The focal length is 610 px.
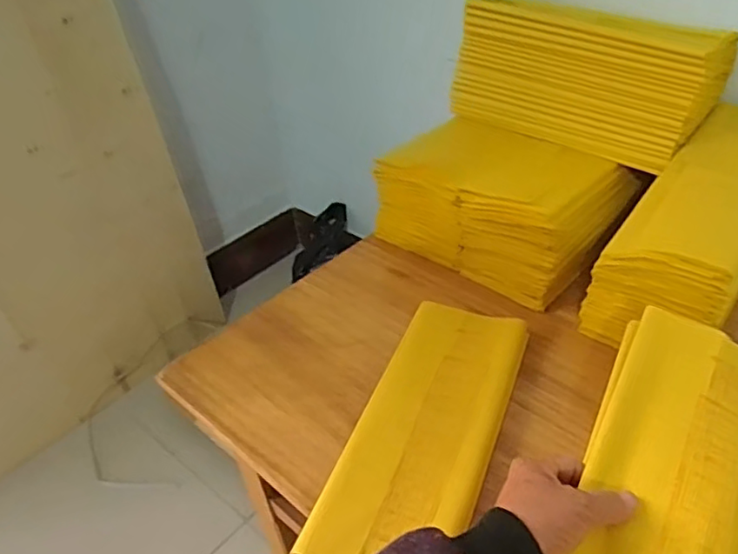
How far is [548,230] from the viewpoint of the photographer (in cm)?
63.8

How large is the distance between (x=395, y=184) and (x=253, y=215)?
2.572 ft

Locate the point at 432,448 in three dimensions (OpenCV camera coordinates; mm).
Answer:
(58, 156, 549)

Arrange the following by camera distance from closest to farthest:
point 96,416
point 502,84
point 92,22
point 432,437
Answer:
point 432,437 < point 502,84 < point 92,22 < point 96,416

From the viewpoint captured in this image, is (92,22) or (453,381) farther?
(92,22)

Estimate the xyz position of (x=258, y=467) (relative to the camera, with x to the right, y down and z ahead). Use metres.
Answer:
(-0.100, 0.176, 0.567)

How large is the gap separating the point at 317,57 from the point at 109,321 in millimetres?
710

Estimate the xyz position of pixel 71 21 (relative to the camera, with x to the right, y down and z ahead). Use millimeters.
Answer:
(-467, -403, 1025)

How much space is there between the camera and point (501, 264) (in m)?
0.710

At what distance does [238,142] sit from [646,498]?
1.184 m

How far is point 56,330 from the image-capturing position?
3.739ft

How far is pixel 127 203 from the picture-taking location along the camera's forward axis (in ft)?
3.869

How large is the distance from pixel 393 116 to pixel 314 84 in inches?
8.45

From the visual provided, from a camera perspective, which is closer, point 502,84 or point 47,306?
point 502,84

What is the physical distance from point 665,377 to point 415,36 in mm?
1178

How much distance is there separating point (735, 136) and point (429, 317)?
1.321 feet

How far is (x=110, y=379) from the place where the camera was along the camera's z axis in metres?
1.223

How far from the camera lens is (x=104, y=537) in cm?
110.3

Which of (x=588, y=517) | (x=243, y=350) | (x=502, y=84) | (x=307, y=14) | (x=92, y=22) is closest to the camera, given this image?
(x=588, y=517)

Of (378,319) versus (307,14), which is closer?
(378,319)

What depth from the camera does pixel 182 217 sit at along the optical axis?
126.0 cm

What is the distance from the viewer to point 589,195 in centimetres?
68.1

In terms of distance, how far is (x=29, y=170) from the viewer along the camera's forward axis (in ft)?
3.357
